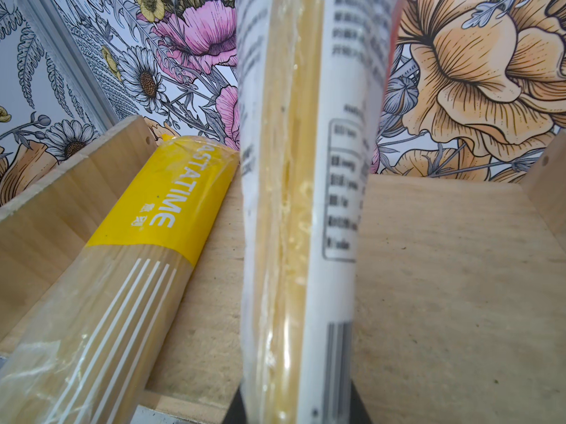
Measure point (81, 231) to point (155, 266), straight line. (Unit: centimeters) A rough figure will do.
10

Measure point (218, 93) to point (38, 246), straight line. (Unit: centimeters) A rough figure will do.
38

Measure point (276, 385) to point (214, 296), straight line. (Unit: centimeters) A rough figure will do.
12

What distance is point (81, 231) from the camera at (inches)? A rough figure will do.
8

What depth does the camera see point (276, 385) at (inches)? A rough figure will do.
2

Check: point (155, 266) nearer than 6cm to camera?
No

